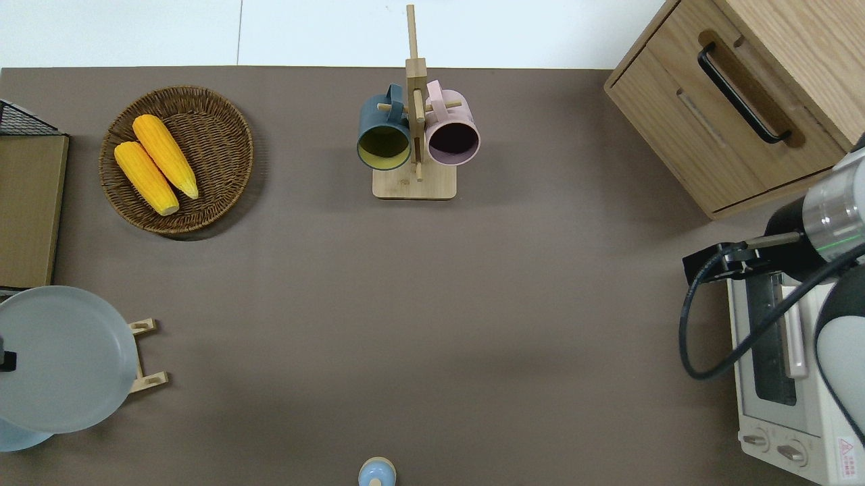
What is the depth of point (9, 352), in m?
0.532
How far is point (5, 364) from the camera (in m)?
0.526
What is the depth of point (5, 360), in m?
0.525
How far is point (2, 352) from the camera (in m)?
0.523
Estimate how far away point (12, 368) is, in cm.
53.9
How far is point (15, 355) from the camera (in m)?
0.538
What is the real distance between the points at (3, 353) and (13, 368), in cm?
2.8
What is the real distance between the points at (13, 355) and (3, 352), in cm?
1.3
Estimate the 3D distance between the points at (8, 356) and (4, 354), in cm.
0.6
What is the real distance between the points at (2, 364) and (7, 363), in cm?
0.7
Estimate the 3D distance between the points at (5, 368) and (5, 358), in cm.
1.5
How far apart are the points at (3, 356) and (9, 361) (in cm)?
1.0
